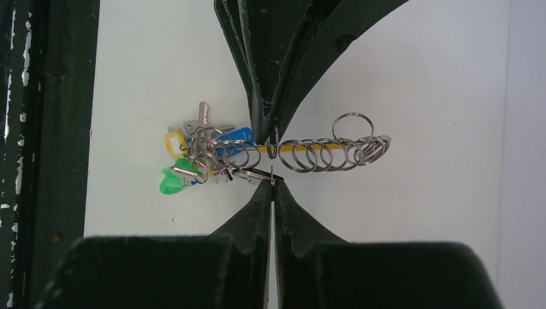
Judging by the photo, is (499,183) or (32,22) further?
(499,183)

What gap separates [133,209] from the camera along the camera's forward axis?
24.0 cm

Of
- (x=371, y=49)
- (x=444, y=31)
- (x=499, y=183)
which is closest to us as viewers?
(x=371, y=49)

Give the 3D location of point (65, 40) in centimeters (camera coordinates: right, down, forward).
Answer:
(-17.3, -9.4, 22.6)

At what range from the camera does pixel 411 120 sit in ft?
1.364

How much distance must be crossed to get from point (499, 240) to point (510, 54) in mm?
376

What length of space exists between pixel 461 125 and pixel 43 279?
1.949ft

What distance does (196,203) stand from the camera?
26.5cm

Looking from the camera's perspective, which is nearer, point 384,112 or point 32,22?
point 32,22

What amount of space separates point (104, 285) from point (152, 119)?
238mm

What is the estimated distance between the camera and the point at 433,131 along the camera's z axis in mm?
442

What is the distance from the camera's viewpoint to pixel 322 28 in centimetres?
8.6

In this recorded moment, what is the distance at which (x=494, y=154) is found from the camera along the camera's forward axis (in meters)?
0.539

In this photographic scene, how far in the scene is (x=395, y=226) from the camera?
40.3 centimetres

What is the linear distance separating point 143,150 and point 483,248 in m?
0.615

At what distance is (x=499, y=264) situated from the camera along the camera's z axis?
55.0 cm

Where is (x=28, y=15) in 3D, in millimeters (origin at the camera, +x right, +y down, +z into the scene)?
(-182, -103, 202)
